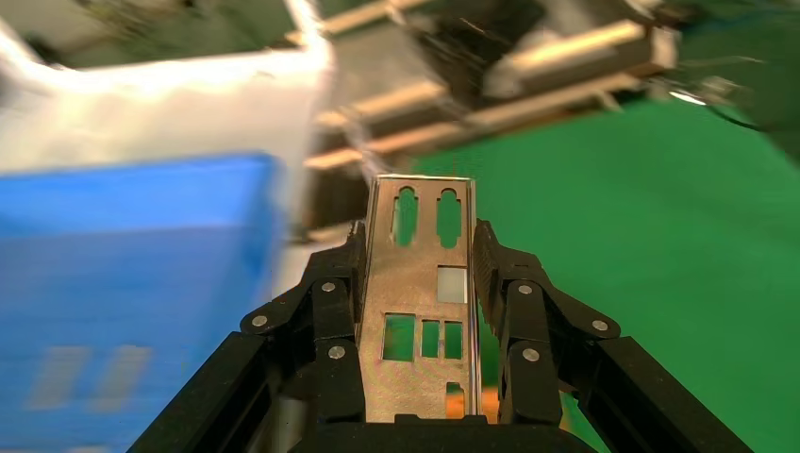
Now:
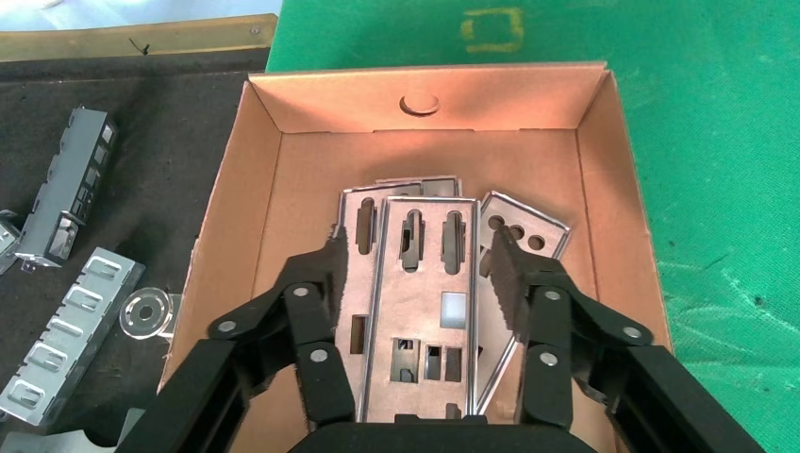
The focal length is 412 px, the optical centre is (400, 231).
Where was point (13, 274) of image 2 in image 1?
out of view
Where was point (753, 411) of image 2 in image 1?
out of view
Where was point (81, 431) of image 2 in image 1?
out of view
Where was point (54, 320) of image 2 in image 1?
out of view
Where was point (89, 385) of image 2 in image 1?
out of view
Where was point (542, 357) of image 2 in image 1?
on the gripper
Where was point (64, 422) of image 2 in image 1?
out of view
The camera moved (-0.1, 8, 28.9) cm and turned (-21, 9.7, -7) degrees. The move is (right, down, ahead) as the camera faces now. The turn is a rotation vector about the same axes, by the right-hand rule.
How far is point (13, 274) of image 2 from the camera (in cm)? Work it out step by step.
Match in image 1: out of view, so can't triangulate
Depth by eye ≈ 31.4 cm
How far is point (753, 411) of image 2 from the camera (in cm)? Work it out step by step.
Match in image 1: out of view, so can't triangulate
Depth by eye ≈ 18.5 cm
